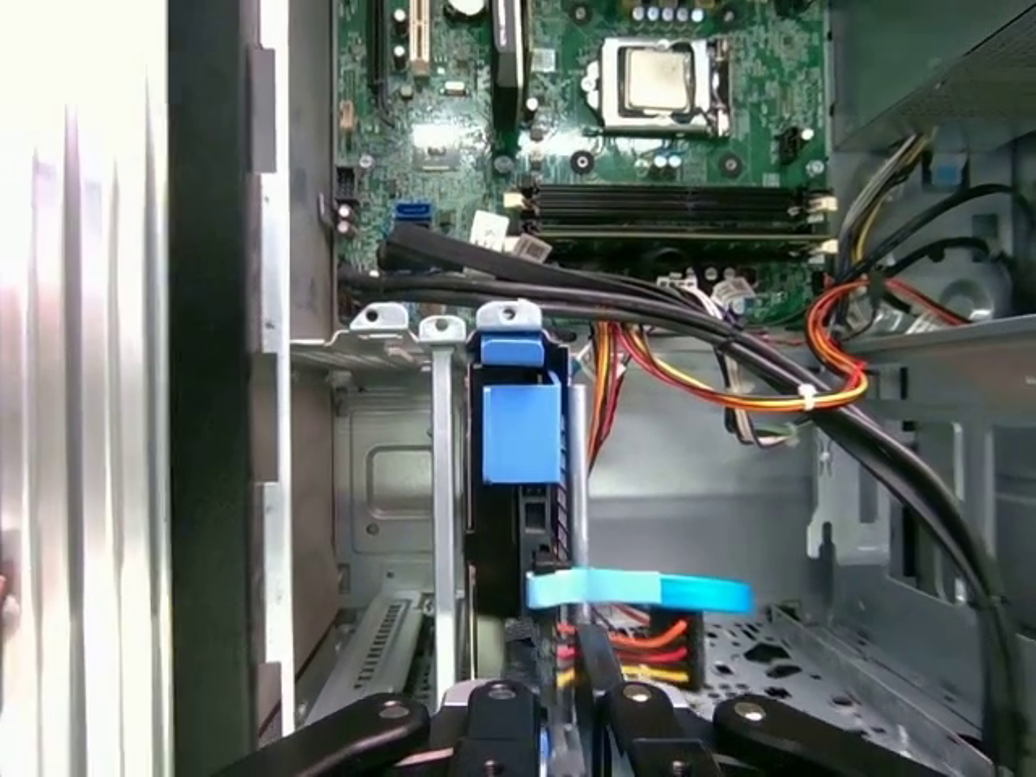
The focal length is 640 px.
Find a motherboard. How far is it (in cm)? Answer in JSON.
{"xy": [638, 138], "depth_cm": 31.4}
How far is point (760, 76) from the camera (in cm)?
31.9
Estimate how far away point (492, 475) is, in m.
0.17
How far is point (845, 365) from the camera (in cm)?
26.9
